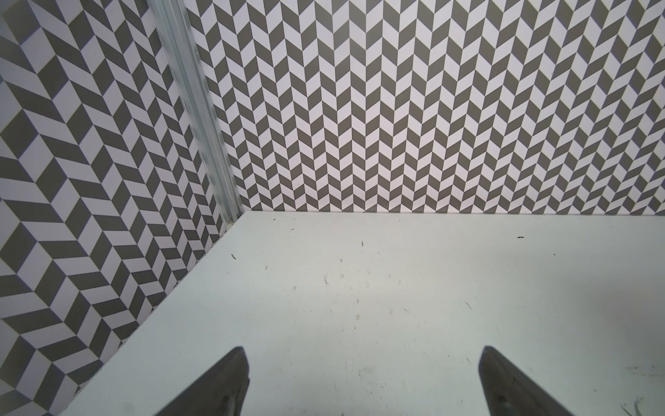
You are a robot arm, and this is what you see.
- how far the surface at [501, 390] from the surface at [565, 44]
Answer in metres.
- approx 0.496 m
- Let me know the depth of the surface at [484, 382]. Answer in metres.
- 0.072 m from the camera.
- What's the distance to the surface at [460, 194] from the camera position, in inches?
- 18.6 in, roughly.
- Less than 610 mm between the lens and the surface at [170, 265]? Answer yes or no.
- Yes.
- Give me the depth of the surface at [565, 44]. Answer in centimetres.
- Estimated at 34.9 cm.
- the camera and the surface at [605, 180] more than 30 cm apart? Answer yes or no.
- Yes.
